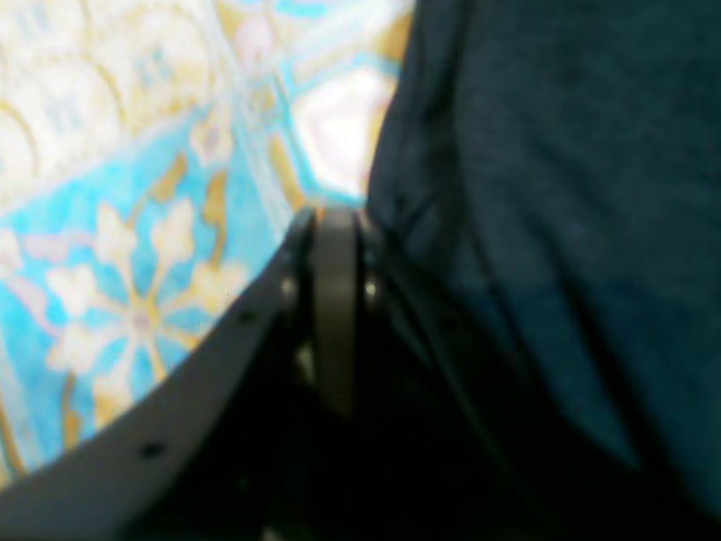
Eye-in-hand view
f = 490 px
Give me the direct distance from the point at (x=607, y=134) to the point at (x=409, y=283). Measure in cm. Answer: About 5.4 centimetres.
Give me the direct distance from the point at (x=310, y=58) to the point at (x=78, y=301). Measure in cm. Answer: About 8.8 centimetres.
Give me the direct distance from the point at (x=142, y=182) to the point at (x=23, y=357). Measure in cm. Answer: About 6.0 centimetres.
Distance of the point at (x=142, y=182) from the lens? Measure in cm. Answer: About 12.7 centimetres.
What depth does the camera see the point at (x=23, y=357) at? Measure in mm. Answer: About 133 millimetres.
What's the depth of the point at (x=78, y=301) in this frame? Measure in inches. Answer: About 5.1 inches.
